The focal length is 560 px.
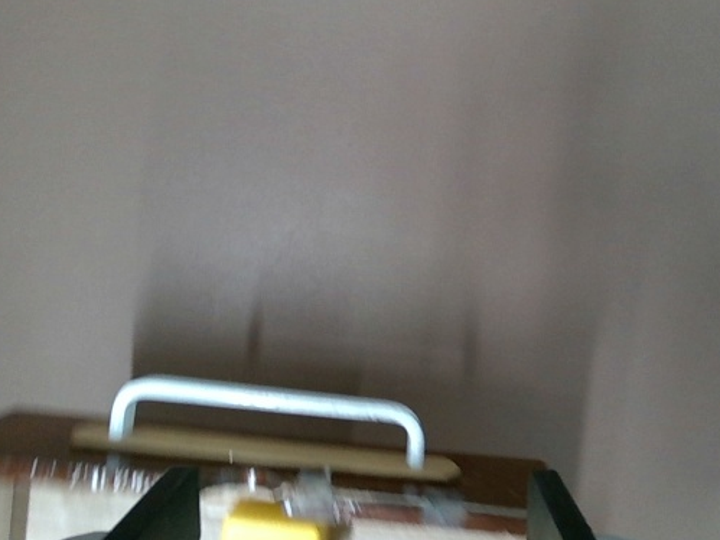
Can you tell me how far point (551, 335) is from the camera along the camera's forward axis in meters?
0.427

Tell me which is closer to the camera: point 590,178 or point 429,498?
point 429,498

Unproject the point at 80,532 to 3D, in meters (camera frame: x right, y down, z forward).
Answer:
(-0.166, 0.156, 0.343)

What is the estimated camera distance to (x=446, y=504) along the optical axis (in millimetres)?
264

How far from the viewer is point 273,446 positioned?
31.5 centimetres

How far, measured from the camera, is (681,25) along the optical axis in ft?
1.306

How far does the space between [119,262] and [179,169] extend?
8.7cm

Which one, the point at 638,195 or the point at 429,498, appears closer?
the point at 429,498

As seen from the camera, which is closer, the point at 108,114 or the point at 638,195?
the point at 638,195

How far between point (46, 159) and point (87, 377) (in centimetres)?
17.3

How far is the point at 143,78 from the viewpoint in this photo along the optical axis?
43.4 centimetres

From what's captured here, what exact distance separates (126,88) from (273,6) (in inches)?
5.04

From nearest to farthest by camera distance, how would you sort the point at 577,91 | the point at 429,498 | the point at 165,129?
the point at 429,498, the point at 577,91, the point at 165,129

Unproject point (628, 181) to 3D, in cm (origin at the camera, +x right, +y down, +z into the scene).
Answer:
(20.5, -6.8, 41.2)

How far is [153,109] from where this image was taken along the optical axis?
0.435 metres

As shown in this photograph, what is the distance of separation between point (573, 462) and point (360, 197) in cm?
27.0

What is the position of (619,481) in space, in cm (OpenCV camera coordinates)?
(20.9, 17.0, 43.3)

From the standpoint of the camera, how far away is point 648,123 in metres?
0.407

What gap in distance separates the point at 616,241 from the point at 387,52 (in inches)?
8.90

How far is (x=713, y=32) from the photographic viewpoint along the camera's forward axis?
0.397 metres

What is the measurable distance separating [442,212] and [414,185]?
3.0 centimetres

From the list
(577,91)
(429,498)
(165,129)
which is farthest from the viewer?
(165,129)

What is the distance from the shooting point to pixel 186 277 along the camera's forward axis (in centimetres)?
44.5
